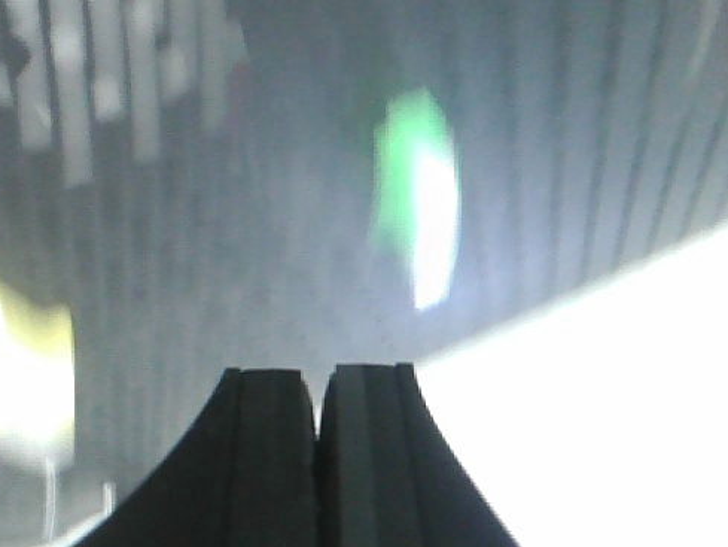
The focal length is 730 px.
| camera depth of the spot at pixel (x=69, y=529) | 14.1 in |
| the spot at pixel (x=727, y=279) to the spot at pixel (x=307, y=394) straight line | 14.1 in |
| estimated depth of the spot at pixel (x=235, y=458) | 3.5 in |
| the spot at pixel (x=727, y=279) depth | 15.8 in |
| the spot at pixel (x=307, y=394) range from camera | 4.1 in |
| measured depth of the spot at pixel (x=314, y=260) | 10.2 in |
